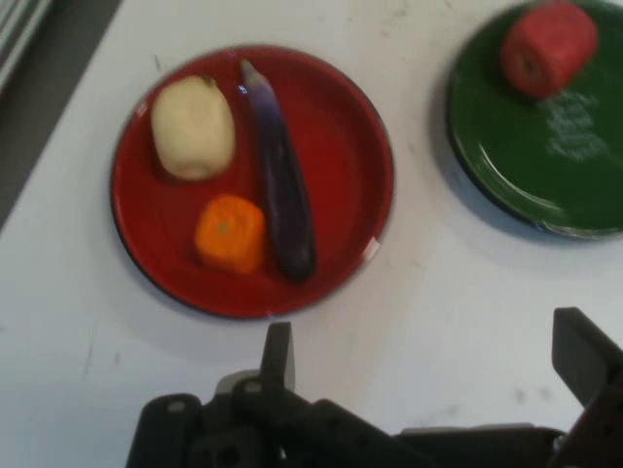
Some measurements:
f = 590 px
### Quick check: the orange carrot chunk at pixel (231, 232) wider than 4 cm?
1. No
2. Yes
2.

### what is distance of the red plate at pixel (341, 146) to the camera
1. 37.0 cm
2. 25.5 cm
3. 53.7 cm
3.

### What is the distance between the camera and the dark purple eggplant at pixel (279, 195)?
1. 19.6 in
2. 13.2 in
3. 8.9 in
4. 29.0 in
1.

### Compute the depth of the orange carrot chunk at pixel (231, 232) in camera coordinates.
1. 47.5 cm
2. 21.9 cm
1.

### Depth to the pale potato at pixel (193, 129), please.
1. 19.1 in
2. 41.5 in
1.

